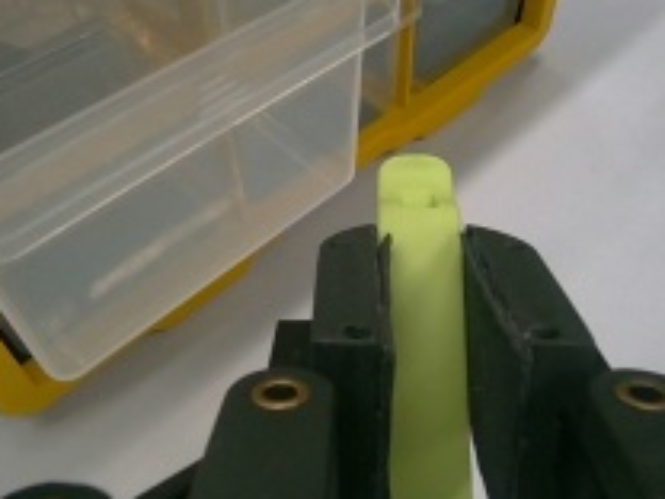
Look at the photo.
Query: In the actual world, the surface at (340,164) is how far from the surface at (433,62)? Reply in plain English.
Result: The segment joining the surface at (340,164) and the surface at (433,62) has a length of 20.8 cm.
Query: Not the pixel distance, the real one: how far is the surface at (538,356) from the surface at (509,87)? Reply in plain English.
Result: A straight line from the surface at (538,356) to the surface at (509,87) would be 40.5 cm long.
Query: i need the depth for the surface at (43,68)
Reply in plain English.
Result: From where the picture was taken, the surface at (43,68) is about 21.2 cm away.
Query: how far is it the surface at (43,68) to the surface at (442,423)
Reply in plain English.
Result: The 3D distance between the surface at (43,68) and the surface at (442,423) comes to 17.8 cm.
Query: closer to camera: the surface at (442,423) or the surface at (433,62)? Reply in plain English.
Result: Looking at the surface at (442,423) and the surface at (433,62), what sits nearer the lens is the surface at (442,423).
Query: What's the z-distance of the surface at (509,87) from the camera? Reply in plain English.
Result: From the lens, the surface at (509,87) is about 45.0 cm away.
